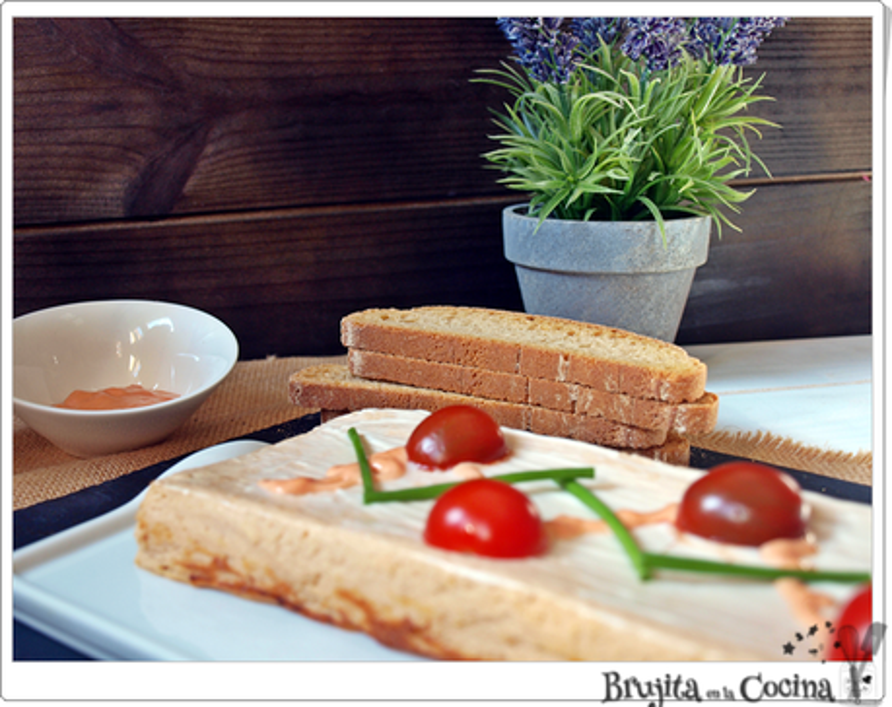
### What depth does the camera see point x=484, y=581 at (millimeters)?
~290 mm.

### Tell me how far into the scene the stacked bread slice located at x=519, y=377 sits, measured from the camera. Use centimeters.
~41.7 cm.

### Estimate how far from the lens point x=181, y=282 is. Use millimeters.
~535 mm.

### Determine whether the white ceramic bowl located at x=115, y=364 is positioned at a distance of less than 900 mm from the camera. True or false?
True.

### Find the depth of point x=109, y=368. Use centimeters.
~44.7 cm.

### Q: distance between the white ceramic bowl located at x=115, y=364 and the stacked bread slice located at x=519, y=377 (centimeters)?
~15.0 cm.

